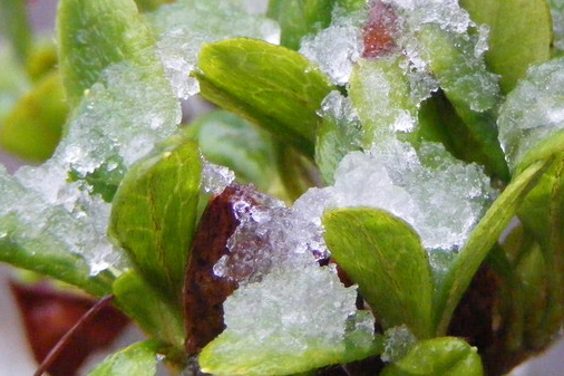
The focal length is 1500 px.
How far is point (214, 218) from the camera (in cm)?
9.9
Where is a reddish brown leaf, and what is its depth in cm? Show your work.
Position in the image: (202, 262)
Edges: (191, 354), (231, 184)
Span in pixels = √((231 − 191)² + (354 − 184)²) = 175 px
Real span ≈ 1.1 cm
Distance from the camera = focal length × real span / span in pixels = 1500 × 1.1 / 175 = 9.4 cm
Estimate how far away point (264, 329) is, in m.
0.092
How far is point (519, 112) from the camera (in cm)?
9.8
